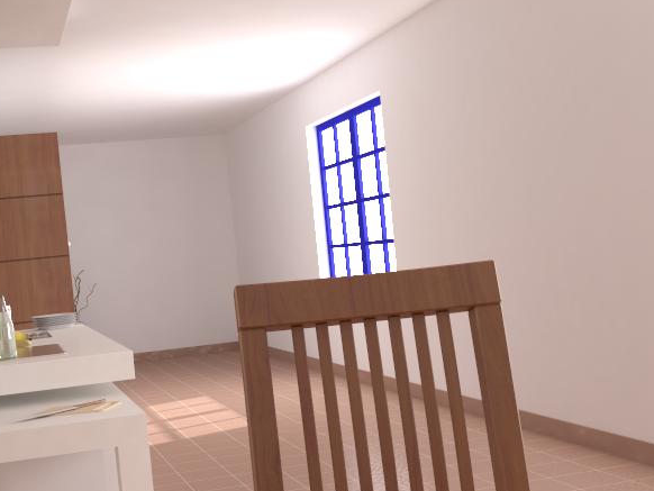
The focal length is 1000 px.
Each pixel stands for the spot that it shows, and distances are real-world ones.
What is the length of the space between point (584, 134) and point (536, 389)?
4.67 ft

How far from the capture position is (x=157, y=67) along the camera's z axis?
7163 mm

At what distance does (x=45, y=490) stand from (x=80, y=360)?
1.52ft

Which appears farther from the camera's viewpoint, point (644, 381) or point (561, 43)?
point (561, 43)

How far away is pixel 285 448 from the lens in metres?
5.50

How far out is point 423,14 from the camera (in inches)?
248

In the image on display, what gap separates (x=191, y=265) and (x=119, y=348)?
781cm

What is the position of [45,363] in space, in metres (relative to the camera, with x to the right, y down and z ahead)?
(-0.97, 0.41, 3.35)

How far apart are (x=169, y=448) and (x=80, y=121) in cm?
450

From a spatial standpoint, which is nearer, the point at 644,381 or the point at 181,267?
the point at 644,381

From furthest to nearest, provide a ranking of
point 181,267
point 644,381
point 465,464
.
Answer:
point 181,267
point 644,381
point 465,464

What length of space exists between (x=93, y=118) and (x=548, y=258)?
211 inches

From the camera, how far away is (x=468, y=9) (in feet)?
18.8

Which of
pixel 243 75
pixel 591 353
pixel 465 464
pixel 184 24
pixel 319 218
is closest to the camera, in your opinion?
pixel 465 464

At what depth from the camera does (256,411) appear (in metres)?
1.20

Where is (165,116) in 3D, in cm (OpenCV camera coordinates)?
(-156, -125, 957)

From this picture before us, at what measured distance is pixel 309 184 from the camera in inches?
343

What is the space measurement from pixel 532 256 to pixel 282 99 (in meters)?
4.42

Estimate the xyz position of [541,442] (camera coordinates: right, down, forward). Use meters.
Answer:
(1.08, 1.00, 5.16)

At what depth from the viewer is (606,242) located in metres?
4.69

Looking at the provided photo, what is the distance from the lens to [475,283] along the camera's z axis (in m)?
1.27

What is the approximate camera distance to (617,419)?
186 inches

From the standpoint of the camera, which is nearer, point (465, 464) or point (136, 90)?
point (465, 464)
